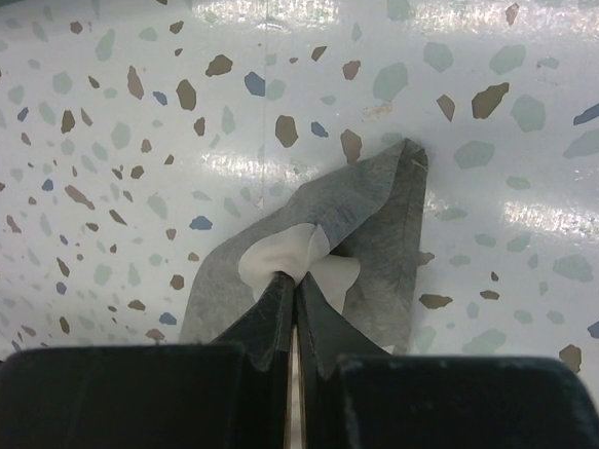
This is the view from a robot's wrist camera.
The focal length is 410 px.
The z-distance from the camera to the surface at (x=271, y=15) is 22.2 centimeters.
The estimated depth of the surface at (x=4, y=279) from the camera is 40.6 centimeters.
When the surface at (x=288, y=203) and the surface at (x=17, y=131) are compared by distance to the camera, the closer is the surface at (x=288, y=203).
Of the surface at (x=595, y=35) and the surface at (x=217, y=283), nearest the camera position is the surface at (x=595, y=35).
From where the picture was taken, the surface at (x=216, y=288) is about 29.0 centimeters away.
